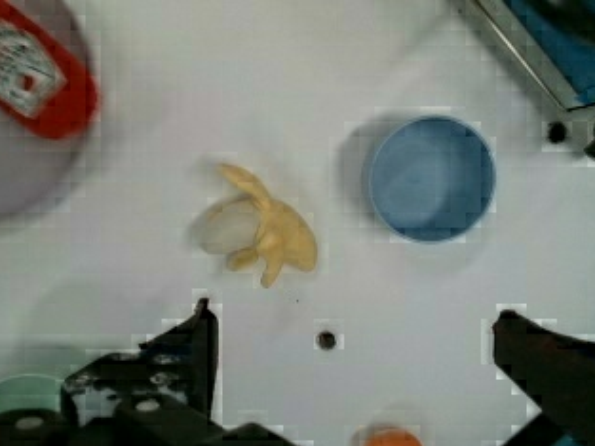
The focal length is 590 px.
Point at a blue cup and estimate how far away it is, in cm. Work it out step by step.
Pixel: (430, 177)
Endpoints: (386, 224), (476, 134)
Size in pixels = sqrt((476 - 386)**2 + (224 - 134)**2) = 127 px
Physical size ~ 11.0 cm
Distance = focal length * physical size / size in pixels = 590 * 11.0 / 127 = 51.1 cm
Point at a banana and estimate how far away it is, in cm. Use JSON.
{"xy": [263, 232], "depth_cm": 52.4}
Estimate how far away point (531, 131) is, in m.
0.537
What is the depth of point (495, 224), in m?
0.529
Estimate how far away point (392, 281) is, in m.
0.527
